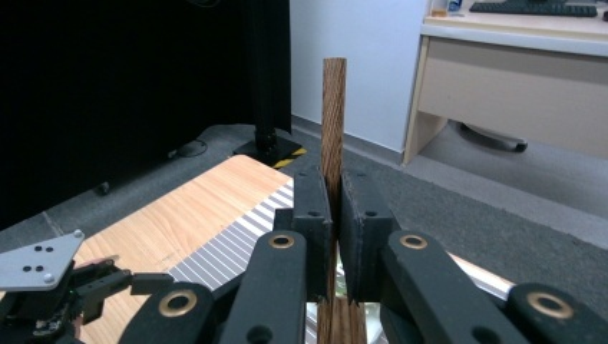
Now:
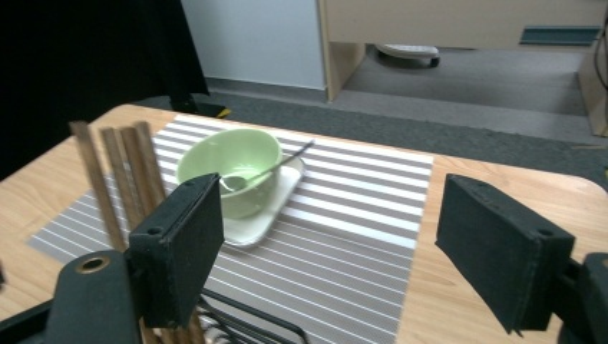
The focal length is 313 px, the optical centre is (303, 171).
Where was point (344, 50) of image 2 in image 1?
[429, 118]
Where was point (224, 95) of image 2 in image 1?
[303, 134]
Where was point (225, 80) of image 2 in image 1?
[308, 121]
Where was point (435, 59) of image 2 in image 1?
[522, 145]
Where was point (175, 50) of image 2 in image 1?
[273, 90]
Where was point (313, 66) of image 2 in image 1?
[395, 129]
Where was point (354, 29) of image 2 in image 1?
[447, 105]
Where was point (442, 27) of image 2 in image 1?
[541, 124]
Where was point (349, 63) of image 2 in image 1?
[430, 130]
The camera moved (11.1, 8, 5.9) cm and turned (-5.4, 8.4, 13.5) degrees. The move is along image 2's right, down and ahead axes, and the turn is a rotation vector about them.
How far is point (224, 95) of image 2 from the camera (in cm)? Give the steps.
Match in image 1: (303, 134)
Lens distortion: small
Corrected for the turn = (303, 134) rotated by (5.4, -8.4, -13.5) degrees = (244, 110)
Parallax in x = 244 - 224 = 20 px
Pixels from centre = 244 - 303 = -59 px
Depth = (focal length × move right - pixels from centre × move ahead) / parallax = (313 × 11.1 - (-59) × 5.9) / 20 = (3474.3 - (-348.1)) / 20 = 3822.4 / 20 = 191.1 cm
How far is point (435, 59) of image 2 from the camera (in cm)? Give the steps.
Match in image 1: (522, 145)
Lens distortion: small
Corrected for the turn = (522, 145) rotated by (5.4, -8.4, -13.5) degrees = (449, 76)
Parallax in y = 76 - 59 = 17 px
Pixels from centre = 76 - 171 = -95 px
Depth = (focal length × move down - pixels from centre × move ahead) / parallax = (313 × 8 - (-95) × 5.9) / 17 = (2504 - (-560.5)) / 17 = 3064.5 / 17 = 180.3 cm
